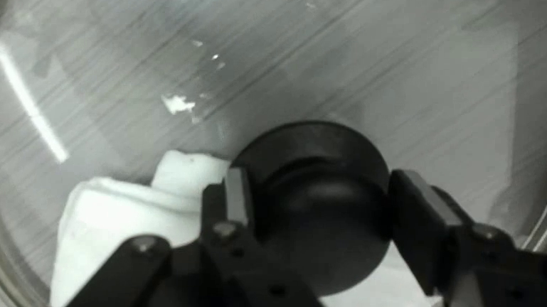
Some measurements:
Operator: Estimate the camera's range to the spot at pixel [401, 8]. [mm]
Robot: 193 mm.
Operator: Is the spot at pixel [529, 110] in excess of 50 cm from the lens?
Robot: No.
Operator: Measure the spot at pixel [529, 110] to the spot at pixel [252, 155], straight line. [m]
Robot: 0.119 m.
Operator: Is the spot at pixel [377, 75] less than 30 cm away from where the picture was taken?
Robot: Yes.
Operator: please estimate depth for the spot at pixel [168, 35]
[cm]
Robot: 18.6 cm.
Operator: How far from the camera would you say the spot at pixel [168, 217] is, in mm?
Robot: 199 mm.
